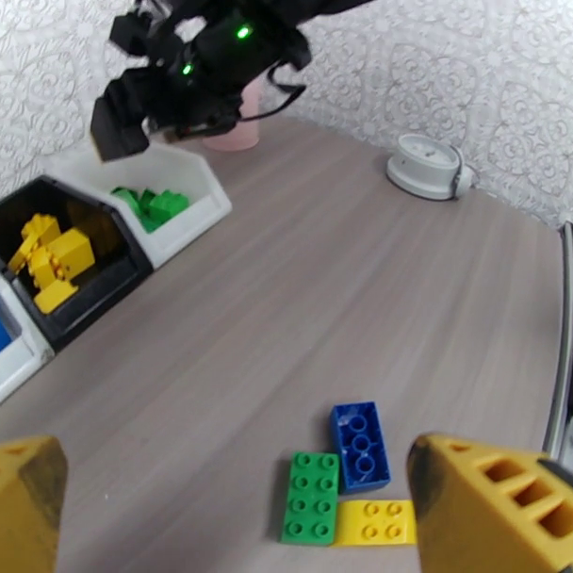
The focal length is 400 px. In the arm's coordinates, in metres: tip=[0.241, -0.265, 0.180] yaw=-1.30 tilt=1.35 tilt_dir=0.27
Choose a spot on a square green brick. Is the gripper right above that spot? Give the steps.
Square green brick: at (313, 476)
Where the gripper would land: (234, 555)
Gap right in the image ≈ 0.051 m
Gap up in the image ≈ 0.050 m
Image right, in the arm's axes = (cos(yaw), sin(yaw)) = (cos(-1.30), sin(-1.30)) = (0.267, -0.964)
Image up, in the arm's axes = (-sin(yaw), cos(yaw)) = (0.964, 0.267)
Move = gap right × image right + gap up × image up = 0.051 × (0.267, -0.964) + 0.050 × (0.964, 0.267) = (0.062, -0.036) m
Target = tip + move = (0.241, -0.265) + (0.062, -0.036) = (0.303, -0.301) m
Length of the move = √(0.062² + (-0.036)²) = 0.072 m
Lined up (within 0.02 m)? 0.072 ≥ 0.02, so no
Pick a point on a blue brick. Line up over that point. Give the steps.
Blue brick: at (355, 424)
Where the gripper would land: (234, 555)
Gap right in the image ≈ 0.087 m
Gap up in the image ≈ 0.088 m
Image right, in the arm's axes = (cos(yaw), sin(yaw)) = (cos(-1.30), sin(-1.30)) = (0.267, -0.964)
Image up, in the arm's axes = (-sin(yaw), cos(yaw)) = (0.964, 0.267)
Move = gap right × image right + gap up × image up = 0.087 × (0.267, -0.964) + 0.088 × (0.964, 0.267) = (0.108, -0.060) m
Target = tip + move = (0.241, -0.265) + (0.108, -0.060) = (0.349, -0.325) m
Length of the move = √(0.108² + (-0.060)²) = 0.124 m
Lined up already (within 0.02 m)? 0.124 ≥ 0.02, so no
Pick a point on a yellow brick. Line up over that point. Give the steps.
Yellow brick: at (366, 522)
Where the gripper would land: (234, 555)
Gap right in the image ≈ 0.082 m
Gap up in the image ≈ 0.012 m
Image right, in the arm's axes = (cos(yaw), sin(yaw)) = (cos(-1.30), sin(-1.30)) = (0.267, -0.964)
Image up, in the arm's axes = (-sin(yaw), cos(yaw)) = (0.964, 0.267)
Move = gap right × image right + gap up × image up = 0.082 × (0.267, -0.964) + 0.012 × (0.964, 0.267) = (0.033, -0.076) m
Target = tip + move = (0.241, -0.265) + (0.033, -0.076) = (0.274, -0.341) m
Length of the move = √(0.033² + (-0.076)²) = 0.083 m
Lined up already (within 0.02 m)? 0.083 ≥ 0.02, so no
